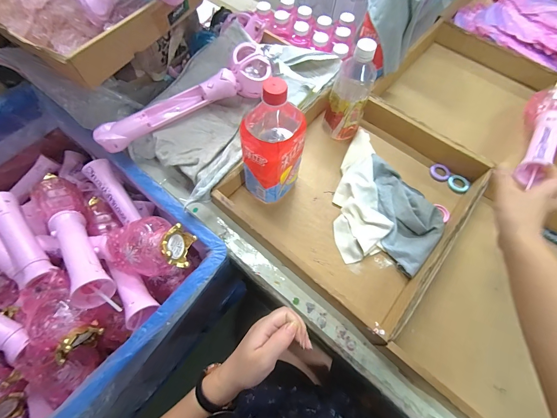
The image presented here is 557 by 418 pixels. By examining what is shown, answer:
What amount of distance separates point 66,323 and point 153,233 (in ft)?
0.619

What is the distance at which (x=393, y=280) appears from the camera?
44.0 cm

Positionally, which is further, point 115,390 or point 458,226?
point 458,226

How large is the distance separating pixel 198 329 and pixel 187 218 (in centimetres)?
31.0

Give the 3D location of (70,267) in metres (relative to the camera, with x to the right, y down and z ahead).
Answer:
(-0.287, 0.081, 0.368)

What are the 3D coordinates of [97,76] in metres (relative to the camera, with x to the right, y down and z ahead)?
(-0.276, -0.201, 0.407)

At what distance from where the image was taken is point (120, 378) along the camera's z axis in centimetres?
35.8

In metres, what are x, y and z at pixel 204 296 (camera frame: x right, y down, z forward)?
(-0.135, 0.158, 0.484)

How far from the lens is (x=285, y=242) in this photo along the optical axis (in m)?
0.459

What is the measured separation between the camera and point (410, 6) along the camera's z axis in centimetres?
47.1

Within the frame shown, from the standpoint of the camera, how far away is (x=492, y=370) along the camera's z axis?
1.263 feet

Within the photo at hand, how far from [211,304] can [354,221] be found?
0.346 m

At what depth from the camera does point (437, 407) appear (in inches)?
14.50

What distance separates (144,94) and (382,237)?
0.565m

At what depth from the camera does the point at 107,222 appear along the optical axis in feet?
1.664

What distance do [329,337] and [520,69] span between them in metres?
0.716

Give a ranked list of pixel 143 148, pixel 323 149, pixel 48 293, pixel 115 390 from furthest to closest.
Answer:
pixel 323 149 > pixel 143 148 > pixel 48 293 > pixel 115 390

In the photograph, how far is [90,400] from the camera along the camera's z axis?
1.116 feet

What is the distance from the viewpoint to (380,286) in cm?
43.7

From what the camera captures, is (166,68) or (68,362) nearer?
(68,362)

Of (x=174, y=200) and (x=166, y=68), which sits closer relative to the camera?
(x=174, y=200)

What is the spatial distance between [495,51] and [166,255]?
82.5 centimetres

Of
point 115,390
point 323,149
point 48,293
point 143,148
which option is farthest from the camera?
point 323,149
